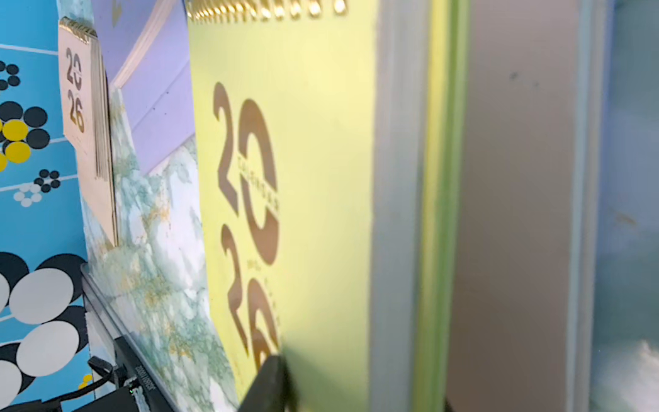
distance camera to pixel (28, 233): 0.618 m
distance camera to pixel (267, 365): 0.098 m
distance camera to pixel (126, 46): 0.300 m
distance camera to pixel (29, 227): 0.617 m
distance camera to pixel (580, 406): 0.114 m
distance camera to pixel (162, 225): 0.331 m
